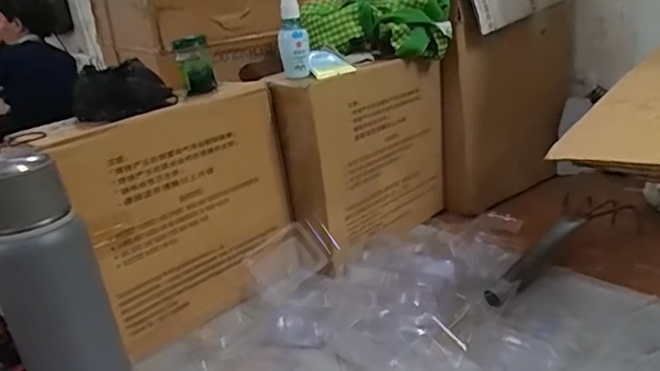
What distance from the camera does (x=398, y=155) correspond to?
0.81m

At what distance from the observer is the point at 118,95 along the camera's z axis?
615 millimetres

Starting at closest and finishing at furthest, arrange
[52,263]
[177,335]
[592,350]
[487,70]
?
[52,263] → [592,350] → [177,335] → [487,70]

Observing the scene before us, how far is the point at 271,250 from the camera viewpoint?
2.367ft

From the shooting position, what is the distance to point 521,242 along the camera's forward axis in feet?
2.40

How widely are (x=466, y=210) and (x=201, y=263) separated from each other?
0.47 metres

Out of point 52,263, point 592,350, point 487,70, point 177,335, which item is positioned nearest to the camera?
point 52,263

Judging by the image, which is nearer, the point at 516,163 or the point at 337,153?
the point at 337,153

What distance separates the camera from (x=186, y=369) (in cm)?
59.5

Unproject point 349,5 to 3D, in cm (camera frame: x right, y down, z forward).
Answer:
(3.0, -27.3, 80.2)

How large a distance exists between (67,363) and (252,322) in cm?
21.6

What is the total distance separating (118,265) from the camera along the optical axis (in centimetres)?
59.3

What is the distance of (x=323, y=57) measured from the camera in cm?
73.7

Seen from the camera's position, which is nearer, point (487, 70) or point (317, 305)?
point (317, 305)

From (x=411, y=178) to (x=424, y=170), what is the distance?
0.102 ft

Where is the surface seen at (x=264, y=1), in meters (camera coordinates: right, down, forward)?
(-0.106, -0.299, 0.863)

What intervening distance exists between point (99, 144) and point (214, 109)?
0.14m

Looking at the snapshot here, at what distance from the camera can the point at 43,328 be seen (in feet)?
1.63

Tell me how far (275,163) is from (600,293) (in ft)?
1.44

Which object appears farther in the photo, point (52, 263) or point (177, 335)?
point (177, 335)

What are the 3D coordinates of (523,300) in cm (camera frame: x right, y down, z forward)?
(23.4, 13.9, 62.3)

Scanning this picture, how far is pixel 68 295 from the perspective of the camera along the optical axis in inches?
19.29

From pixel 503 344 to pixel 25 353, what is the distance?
18.57 inches
